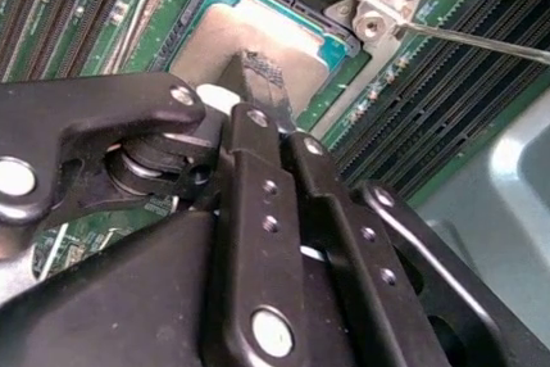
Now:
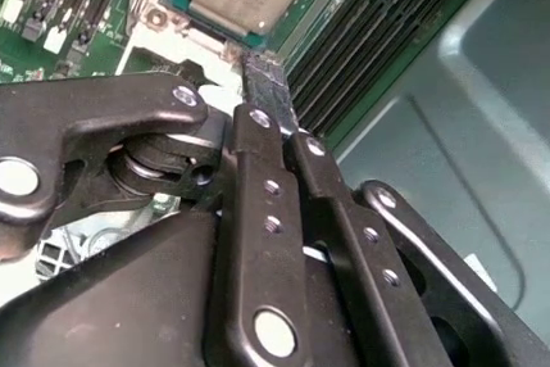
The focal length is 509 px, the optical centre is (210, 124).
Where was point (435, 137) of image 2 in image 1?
hidden
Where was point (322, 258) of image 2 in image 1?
on the gripper
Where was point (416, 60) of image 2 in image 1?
[457, 173]
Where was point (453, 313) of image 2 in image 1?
on the gripper
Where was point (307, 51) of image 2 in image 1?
hidden
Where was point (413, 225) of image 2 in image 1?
on the gripper
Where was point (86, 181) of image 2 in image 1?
on the gripper
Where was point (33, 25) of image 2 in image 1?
out of view
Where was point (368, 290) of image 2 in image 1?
on the gripper
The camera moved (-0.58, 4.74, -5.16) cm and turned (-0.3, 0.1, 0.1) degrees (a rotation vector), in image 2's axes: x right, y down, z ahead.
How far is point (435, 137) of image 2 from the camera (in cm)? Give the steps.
In image 1: hidden, so can't triangulate
Depth by eye ≈ 20.7 cm
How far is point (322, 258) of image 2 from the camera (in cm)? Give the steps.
In image 1: it moves with the camera, so can't triangulate
Depth by eye ≈ 9.4 cm
